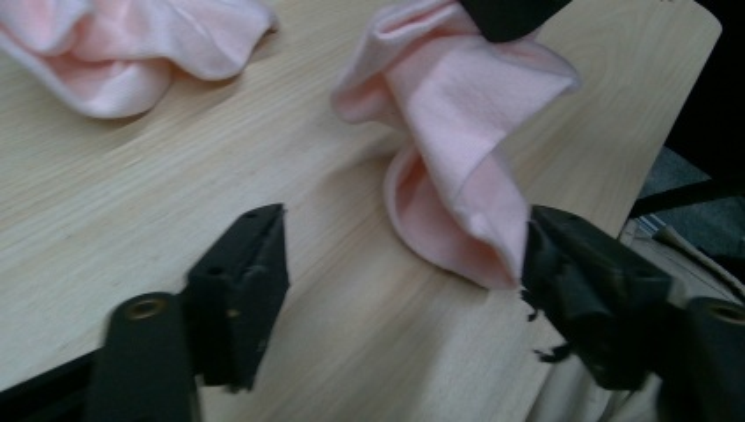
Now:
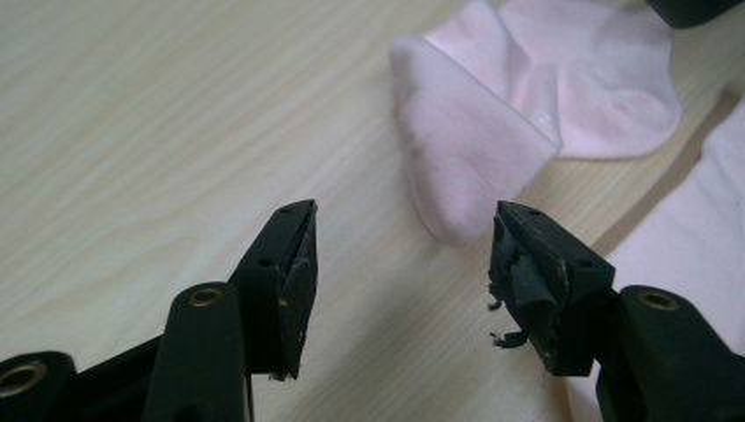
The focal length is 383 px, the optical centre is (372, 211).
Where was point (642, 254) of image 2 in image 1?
[295, 159]
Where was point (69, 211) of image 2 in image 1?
out of view
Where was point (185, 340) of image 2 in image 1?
on the gripper
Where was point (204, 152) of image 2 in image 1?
out of view
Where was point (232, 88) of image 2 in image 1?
out of view
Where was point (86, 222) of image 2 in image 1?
out of view
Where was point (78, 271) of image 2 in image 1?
out of view
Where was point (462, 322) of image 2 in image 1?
[66, 208]
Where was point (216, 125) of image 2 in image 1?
out of view
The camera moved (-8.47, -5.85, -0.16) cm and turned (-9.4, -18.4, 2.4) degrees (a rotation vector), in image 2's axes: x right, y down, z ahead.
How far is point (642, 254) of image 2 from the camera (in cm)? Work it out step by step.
Match in image 1: (295, 159)
Lens distortion: small
Without the rotation = (295, 159) rotated by (9.4, 18.4, -2.4) degrees = (415, 94)
Shift in x = 415 - 642 = -227 px
Pixels from centre = 415 - 372 = 43 px
Depth = (focal length * move right - pixels from centre * move ahead) / shift = (383 * (-8.47) - 43 * (-0.16)) / (-227) = (-3244.01 - (-6.88)) / (-227) = -3237.13 / (-227) = 14.3 cm
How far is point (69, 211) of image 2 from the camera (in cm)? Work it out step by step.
Match in image 1: out of view, so can't triangulate
Depth ~ 16.4 cm
